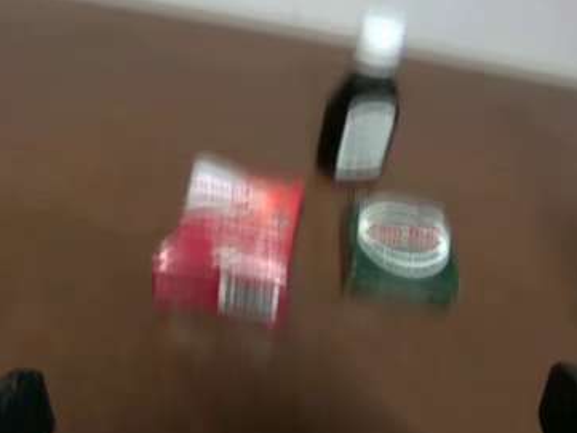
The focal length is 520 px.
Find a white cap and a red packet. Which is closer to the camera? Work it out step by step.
White cap: at (381, 40), depth ≈ 31.5 cm
Red packet: at (221, 264), depth ≈ 26.0 cm
Depths: 26.0 < 31.5
Closer: red packet
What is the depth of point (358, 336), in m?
0.28
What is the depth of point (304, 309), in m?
0.29
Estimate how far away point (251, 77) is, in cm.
48.5
